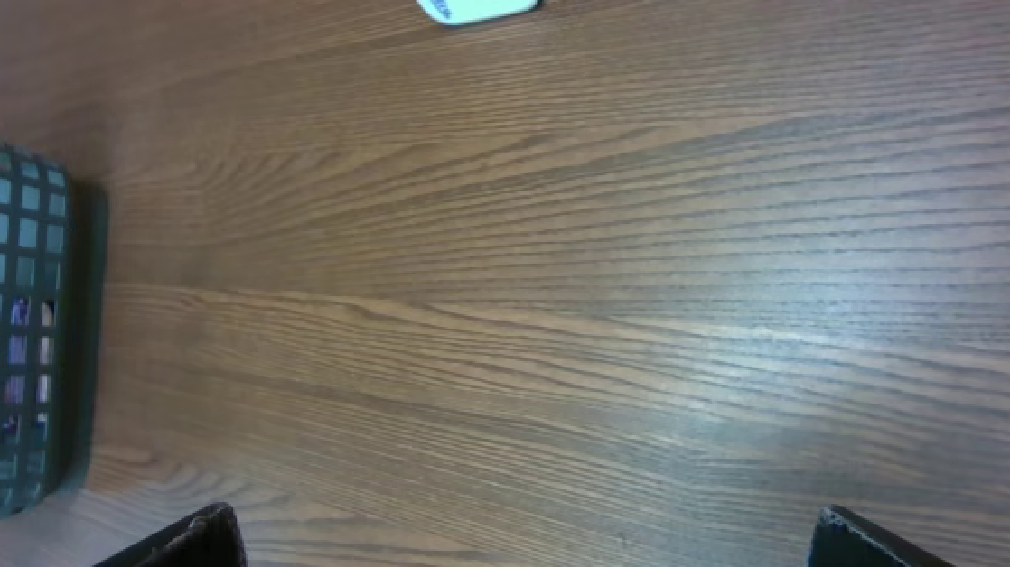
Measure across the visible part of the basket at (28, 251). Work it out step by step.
Actual size ≈ 33.6 cm
Edges: (27, 152), (27, 506)
Size in pixels = 506 - 152 = 354 px
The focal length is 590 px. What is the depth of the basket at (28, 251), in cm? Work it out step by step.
Depth = focal length · actual size / size in pixels = 590 · 33.6 / 354 = 56.0 cm
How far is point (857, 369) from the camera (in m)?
0.303
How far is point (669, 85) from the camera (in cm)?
36.1
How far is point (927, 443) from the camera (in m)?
0.287
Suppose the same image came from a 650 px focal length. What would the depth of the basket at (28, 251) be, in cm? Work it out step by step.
Depth = focal length · actual size / size in pixels = 650 · 33.6 / 354 = 61.7 cm
